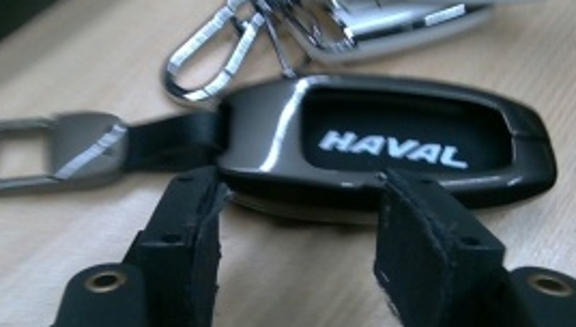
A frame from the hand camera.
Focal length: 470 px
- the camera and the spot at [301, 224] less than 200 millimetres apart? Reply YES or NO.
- YES
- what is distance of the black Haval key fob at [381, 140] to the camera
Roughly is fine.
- 106 millimetres
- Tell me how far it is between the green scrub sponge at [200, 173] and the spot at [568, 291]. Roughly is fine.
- I can't tell, because I don't see any green scrub sponge.
